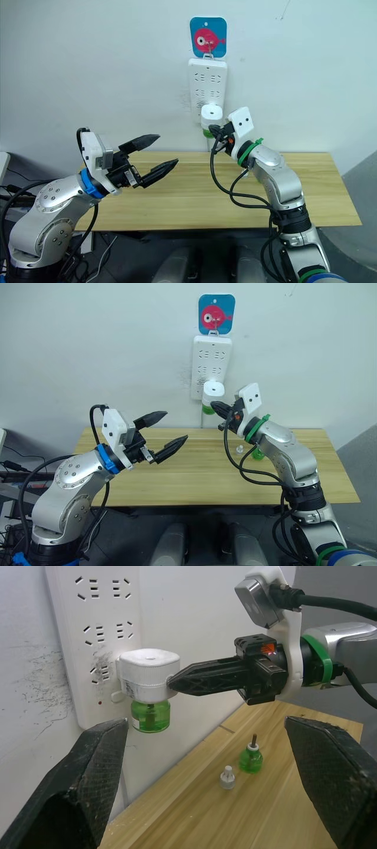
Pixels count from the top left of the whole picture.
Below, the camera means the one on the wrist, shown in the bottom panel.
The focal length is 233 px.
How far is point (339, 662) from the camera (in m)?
0.210
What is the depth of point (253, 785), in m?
0.394
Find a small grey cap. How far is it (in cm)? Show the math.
Position in the image: (227, 777)
Endpoints: (227, 765), (227, 789)
Apparent size = 789 − 765 = 24 px
Physical size ≈ 3.9 cm
Depth = focal length × physical size / apparent size = 233 × 3.9 / 24 = 37.9 cm
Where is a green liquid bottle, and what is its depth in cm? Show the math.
Position in the image: (150, 715)
Endpoints: (132, 716), (169, 716)
Apparent size = 169 − 132 = 37 px
Physical size ≈ 3.6 cm
Depth = focal length × physical size / apparent size = 233 × 3.6 / 37 = 22.7 cm
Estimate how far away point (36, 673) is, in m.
0.206
